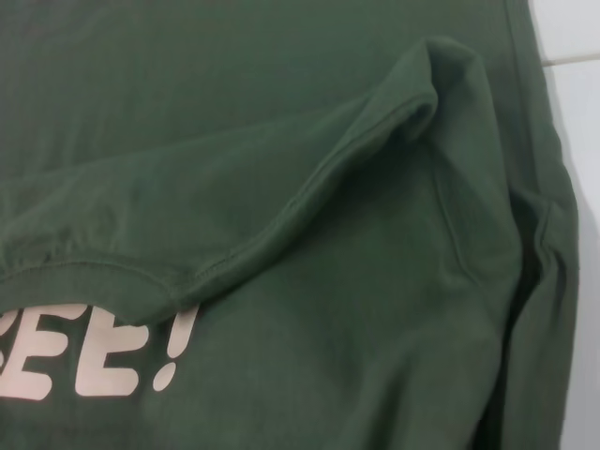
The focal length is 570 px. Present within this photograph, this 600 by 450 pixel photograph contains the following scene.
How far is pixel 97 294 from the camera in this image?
0.28 meters

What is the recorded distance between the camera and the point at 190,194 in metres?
0.30

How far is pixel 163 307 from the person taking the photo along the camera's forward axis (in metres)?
0.27

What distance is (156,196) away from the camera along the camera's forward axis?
1.013 feet

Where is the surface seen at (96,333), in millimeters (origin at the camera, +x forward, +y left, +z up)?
(274, 100, -51)

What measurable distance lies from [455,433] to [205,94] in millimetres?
234

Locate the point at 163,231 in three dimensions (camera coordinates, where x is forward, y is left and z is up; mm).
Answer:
(293, 73, -2)

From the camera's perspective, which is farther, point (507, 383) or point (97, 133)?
point (97, 133)

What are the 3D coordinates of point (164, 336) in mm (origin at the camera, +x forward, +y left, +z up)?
(264, 65, -51)

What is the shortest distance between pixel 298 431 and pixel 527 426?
83 millimetres

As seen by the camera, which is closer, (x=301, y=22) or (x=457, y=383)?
(x=457, y=383)

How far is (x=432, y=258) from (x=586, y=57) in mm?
126

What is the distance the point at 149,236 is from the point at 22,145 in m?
0.14

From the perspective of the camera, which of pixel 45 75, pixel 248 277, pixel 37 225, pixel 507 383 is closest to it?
pixel 507 383

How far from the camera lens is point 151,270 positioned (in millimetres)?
277

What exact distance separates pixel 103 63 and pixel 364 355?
0.28 meters

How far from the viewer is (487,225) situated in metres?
0.24

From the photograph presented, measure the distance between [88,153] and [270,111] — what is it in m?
0.12

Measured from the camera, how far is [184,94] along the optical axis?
13.62 inches

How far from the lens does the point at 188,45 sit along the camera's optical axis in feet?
1.21

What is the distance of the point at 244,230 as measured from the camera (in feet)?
0.91

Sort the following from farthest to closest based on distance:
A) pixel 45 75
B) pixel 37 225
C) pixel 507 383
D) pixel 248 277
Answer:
pixel 45 75
pixel 37 225
pixel 248 277
pixel 507 383
